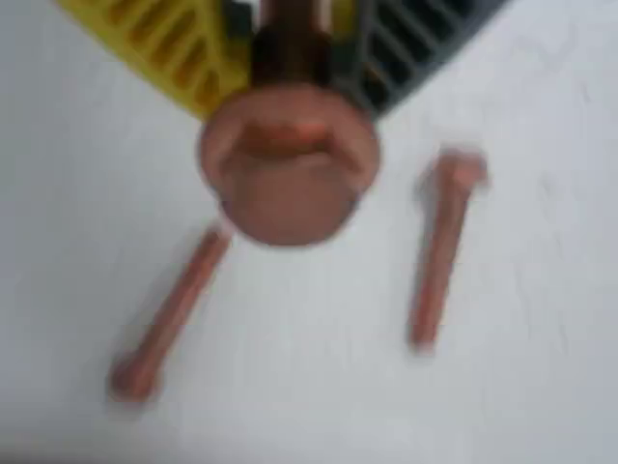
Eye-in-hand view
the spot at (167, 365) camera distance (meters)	0.29
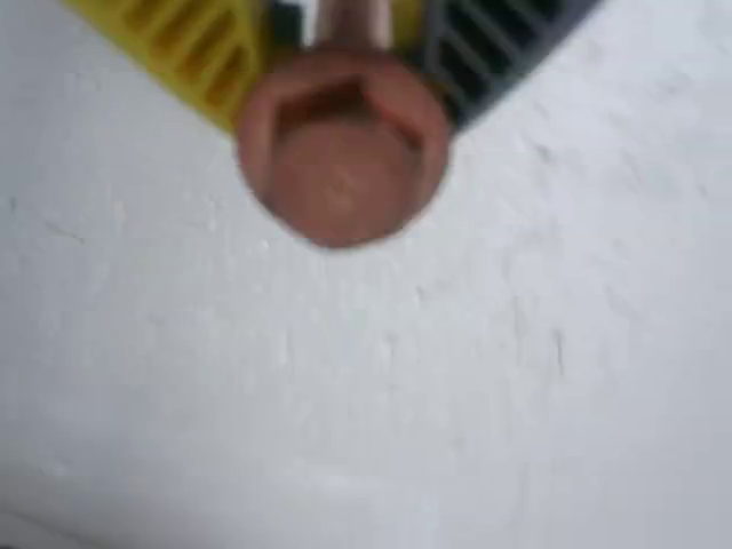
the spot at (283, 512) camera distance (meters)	0.29
